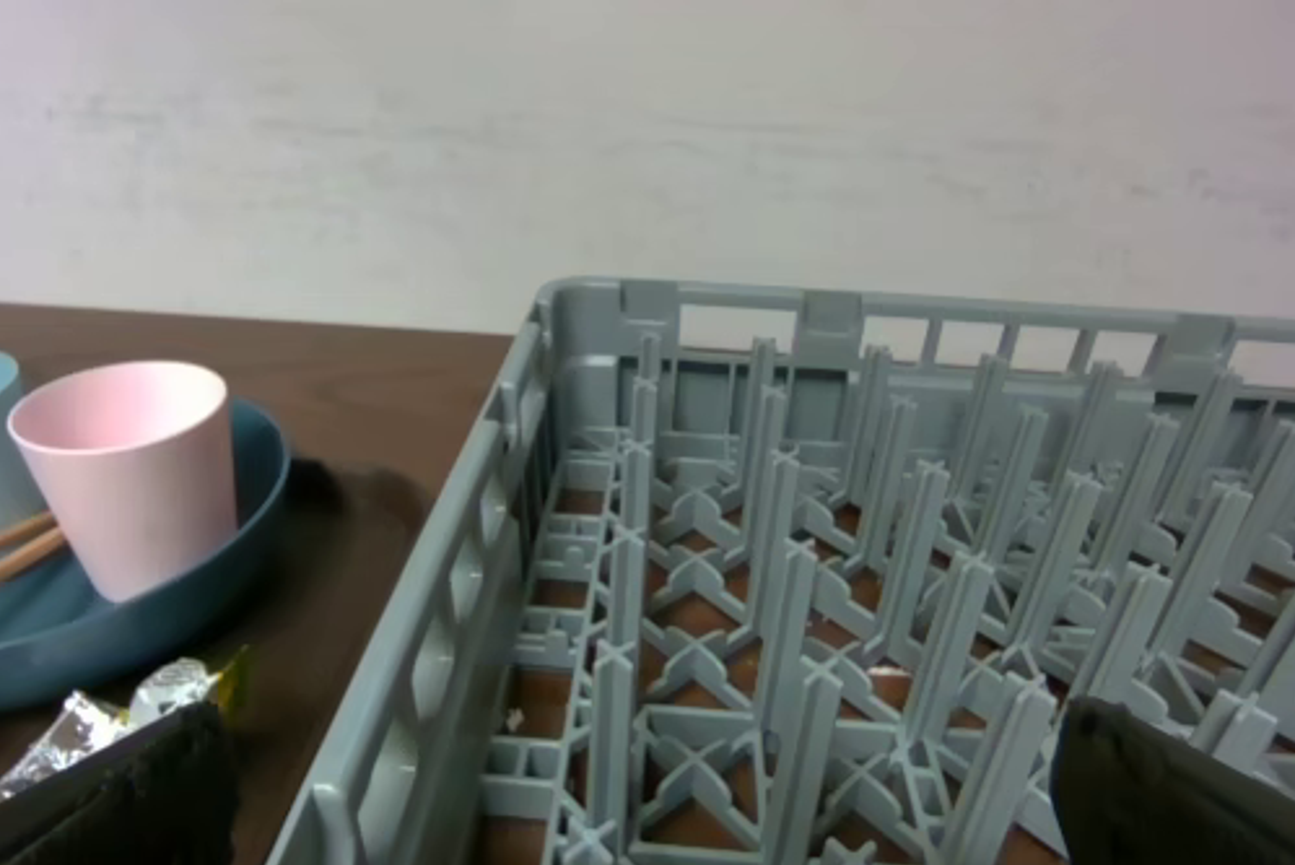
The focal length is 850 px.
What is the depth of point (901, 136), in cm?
51.3
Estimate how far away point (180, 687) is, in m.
0.258
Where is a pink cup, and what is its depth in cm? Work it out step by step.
Position in the image: (89, 414)
Edge pixels: (97, 369), (199, 562)
Span in pixels = √((199 − 97)² + (562 − 369)²) = 218 px
Real span ≈ 9.1 cm
Depth = focal length × real span ÷ span in pixels = 850 × 9.1 ÷ 218 = 35.5 cm
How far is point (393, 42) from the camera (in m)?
0.517
